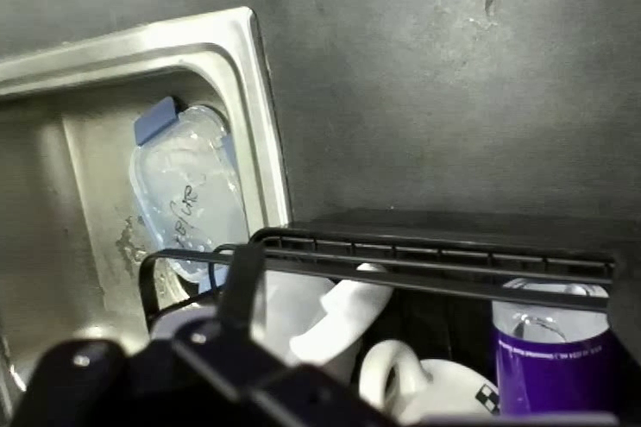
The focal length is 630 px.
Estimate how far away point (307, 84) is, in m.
0.42
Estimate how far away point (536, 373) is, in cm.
26.2
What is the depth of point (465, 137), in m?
0.36
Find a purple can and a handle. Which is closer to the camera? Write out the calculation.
Purple can: at (555, 341), depth ≈ 25.5 cm
Handle: at (390, 358), depth ≈ 31.8 cm
Comparison: 25.5 < 31.8
Closer: purple can
